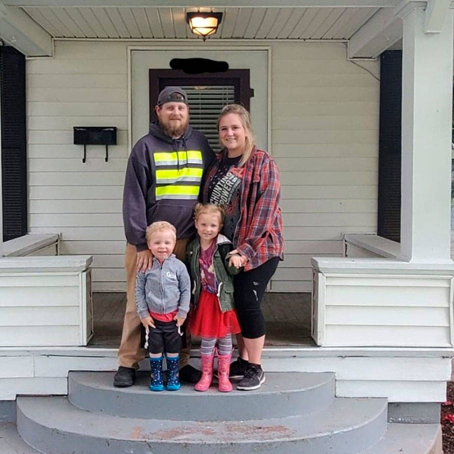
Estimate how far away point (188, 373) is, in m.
3.02
